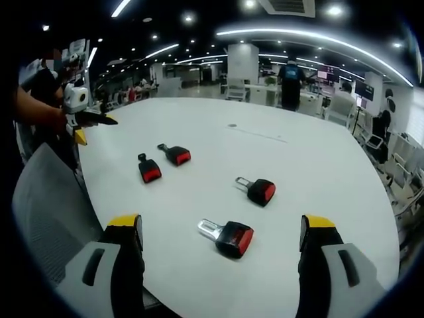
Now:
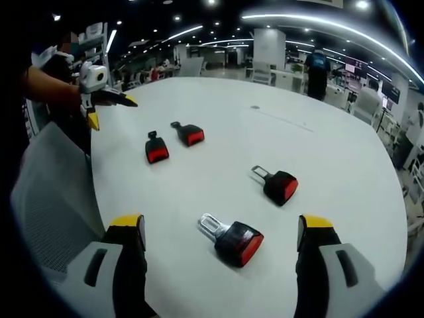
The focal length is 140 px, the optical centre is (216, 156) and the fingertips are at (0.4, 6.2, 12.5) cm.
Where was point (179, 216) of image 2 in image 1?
[180, 224]
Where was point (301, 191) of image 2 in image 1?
[280, 194]
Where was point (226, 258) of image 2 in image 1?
[226, 251]
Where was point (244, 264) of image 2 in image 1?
[242, 254]
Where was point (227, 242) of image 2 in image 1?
[225, 238]
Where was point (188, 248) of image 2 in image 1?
[192, 249]
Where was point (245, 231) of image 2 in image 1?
[238, 228]
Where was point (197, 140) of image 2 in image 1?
[184, 160]
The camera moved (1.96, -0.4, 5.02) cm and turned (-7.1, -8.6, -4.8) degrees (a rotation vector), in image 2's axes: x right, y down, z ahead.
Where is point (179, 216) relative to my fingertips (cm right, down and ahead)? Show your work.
In image 1: (180, 224)
Lens distortion: too large to triangulate
Depth by eye ≈ 20.4 cm
Right of the camera ≈ -5.8 cm
Down from the camera ≈ 9.6 cm
Offset = (right, down, depth) - fingertips = (-5.8, 9.6, 20.4) - (0.4, 6.2, 12.5) = (-6.2, 3.4, 7.9) cm
If I closed now, would that point be between the fingertips? no
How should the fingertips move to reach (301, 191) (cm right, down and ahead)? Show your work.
In image 1: (280, 194)
Lens distortion: too large to triangulate
Depth by eye ≈ 23.3 cm
Right of the camera ≈ 16.9 cm
Down from the camera ≈ 6.9 cm
Offset = (right, down, depth) - fingertips = (16.9, 6.9, 23.3) - (0.4, 6.2, 12.5) = (16.5, 0.7, 10.8) cm
If I closed now, would that point be between the fingertips? no
